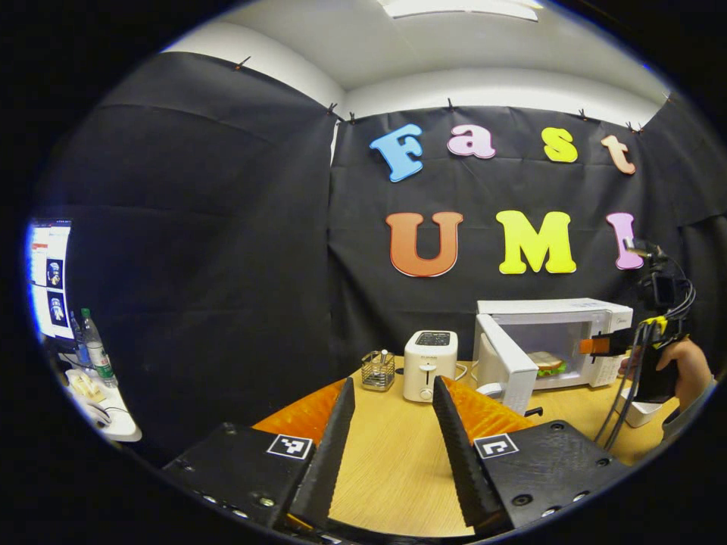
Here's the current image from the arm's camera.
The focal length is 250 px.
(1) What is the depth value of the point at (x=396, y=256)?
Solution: 95.8 cm.
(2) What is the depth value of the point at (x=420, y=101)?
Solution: 100.0 cm.
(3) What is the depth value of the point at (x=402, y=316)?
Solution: 94.0 cm.
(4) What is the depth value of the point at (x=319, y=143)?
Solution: 97.4 cm.
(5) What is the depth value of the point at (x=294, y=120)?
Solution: 84.9 cm.
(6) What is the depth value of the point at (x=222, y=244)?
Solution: 66.7 cm.
